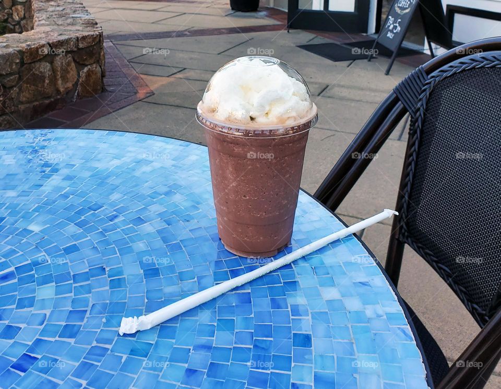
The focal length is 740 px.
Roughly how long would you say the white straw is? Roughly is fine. 24 cm
